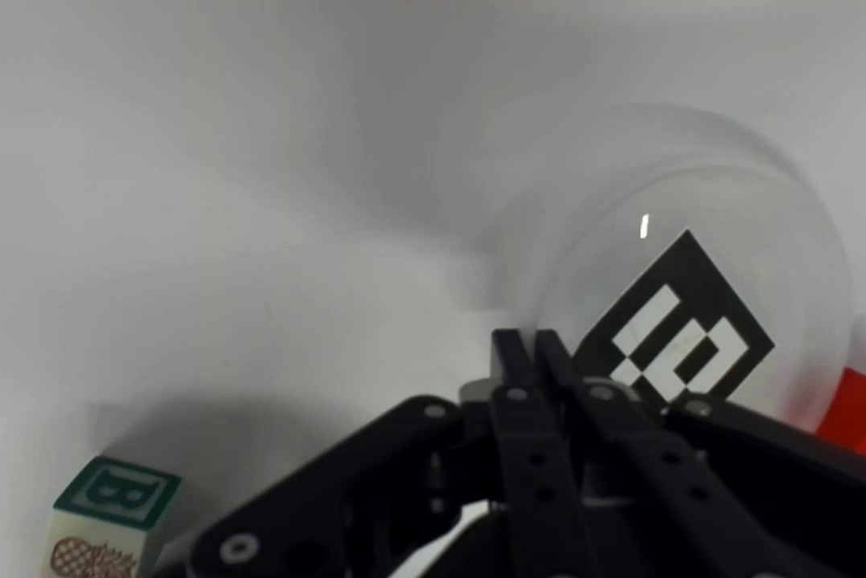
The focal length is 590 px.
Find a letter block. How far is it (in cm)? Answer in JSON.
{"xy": [105, 514], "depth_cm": 18.3}
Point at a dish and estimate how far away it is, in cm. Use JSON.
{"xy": [795, 217], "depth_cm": 18.9}
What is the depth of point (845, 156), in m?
0.185
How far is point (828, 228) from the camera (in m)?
0.190
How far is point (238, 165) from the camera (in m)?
0.179
